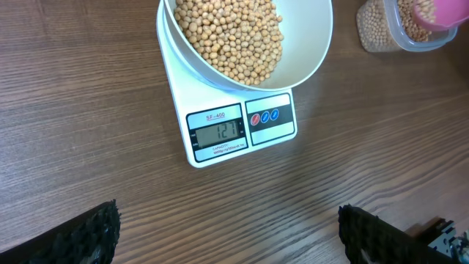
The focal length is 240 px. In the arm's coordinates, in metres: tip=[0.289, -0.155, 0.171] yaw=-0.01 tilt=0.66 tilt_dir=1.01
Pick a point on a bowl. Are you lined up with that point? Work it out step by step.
Bowl: pixel (305, 26)
Spot straight below the gripper: (171, 175)
Gap right in the image ≈ 0.125 m
Gap up in the image ≈ 0.164 m
Image right, in the arm's axes = (cos(yaw), sin(yaw)) = (cos(-0.01), sin(-0.01)) = (1.000, -0.010)
Image up, in the arm's axes = (-sin(yaw), cos(yaw)) = (0.010, 1.000)
Move = gap right * image right + gap up * image up = 0.125 * (1.000, -0.010) + 0.164 * (0.010, 1.000) = (0.127, 0.163) m
Target = tip + move = (0.289, -0.155) + (0.127, 0.163) = (0.416, 0.008) m
Distance to move = sqrt(0.127^2 + 0.163^2) = 0.207 m
Lined up (within 0.02 m)? 0.207 >= 0.02, so no
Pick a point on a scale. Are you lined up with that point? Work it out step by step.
Scale: pixel (235, 122)
Spot straight below the gripper: (171, 175)
Gap right in the image ≈ 0.067 m
Gap up in the image ≈ 0.062 m
Image right, in the arm's axes = (cos(yaw), sin(yaw)) = (cos(-0.01), sin(-0.01)) = (1.000, -0.010)
Image up, in the arm's axes = (-sin(yaw), cos(yaw)) = (0.010, 1.000)
Move = gap right * image right + gap up * image up = 0.067 * (1.000, -0.010) + 0.062 * (0.010, 1.000) = (0.068, 0.061) m
Target = tip + move = (0.289, -0.155) + (0.068, 0.061) = (0.357, -0.094) m
Distance to move = sqrt(0.068^2 + 0.061^2) = 0.091 m
Lined up (within 0.02 m)? 0.091 >= 0.02, so no
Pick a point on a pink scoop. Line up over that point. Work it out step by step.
Pink scoop: pixel (451, 13)
Spot straight below the gripper: (171, 175)
Gap right in the image ≈ 0.342 m
Gap up in the image ≈ 0.215 m
Image right, in the arm's axes = (cos(yaw), sin(yaw)) = (cos(-0.01), sin(-0.01)) = (1.000, -0.010)
Image up, in the arm's axes = (-sin(yaw), cos(yaw)) = (0.010, 1.000)
Move = gap right * image right + gap up * image up = 0.342 * (1.000, -0.010) + 0.215 * (0.010, 1.000) = (0.344, 0.212) m
Target = tip + move = (0.289, -0.155) + (0.344, 0.212) = (0.633, 0.057) m
Distance to move = sqrt(0.344^2 + 0.212^2) = 0.404 m
Already lined up (within 0.02 m)? 0.404 >= 0.02, so no
